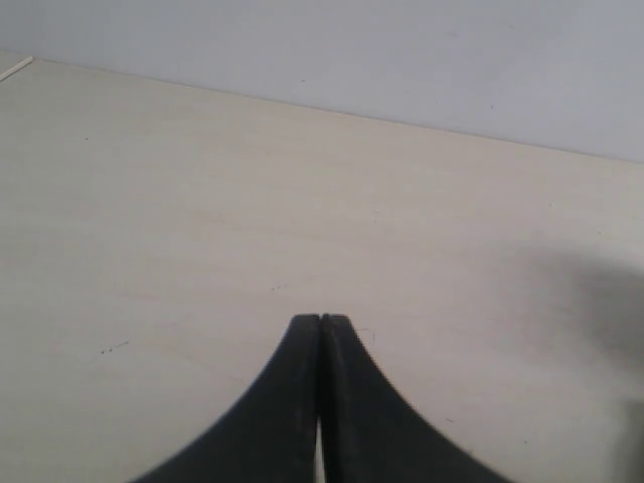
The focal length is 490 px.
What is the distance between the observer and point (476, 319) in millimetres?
385

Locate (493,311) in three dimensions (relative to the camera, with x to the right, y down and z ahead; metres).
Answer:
(0.137, 0.073, 0.395)

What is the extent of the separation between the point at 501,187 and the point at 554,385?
26.6 centimetres

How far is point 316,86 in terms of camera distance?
63.8cm

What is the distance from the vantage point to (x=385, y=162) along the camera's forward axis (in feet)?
1.85

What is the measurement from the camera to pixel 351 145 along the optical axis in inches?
23.08

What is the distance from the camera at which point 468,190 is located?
542 millimetres

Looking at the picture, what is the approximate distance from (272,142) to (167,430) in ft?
1.16

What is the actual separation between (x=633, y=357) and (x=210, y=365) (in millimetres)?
312

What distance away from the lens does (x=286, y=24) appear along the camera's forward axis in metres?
0.59

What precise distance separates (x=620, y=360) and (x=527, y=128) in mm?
363

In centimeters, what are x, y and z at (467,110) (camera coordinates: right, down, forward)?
(19.1, -14.1, 64.4)

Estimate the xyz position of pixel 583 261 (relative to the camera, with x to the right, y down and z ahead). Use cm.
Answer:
(24.7, 3.9, 46.9)

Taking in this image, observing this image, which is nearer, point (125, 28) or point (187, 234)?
point (187, 234)

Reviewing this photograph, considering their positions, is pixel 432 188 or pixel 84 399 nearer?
pixel 84 399

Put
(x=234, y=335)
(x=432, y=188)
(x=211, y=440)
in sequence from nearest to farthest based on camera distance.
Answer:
(x=211, y=440), (x=234, y=335), (x=432, y=188)

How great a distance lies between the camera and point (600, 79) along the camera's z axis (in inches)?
23.89

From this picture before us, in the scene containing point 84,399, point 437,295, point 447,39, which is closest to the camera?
point 84,399

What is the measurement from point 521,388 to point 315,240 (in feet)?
0.64

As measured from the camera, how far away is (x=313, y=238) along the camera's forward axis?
433mm

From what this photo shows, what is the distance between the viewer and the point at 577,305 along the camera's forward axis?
1.369 ft

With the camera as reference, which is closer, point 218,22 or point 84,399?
point 84,399

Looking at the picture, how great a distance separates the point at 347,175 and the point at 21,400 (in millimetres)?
351
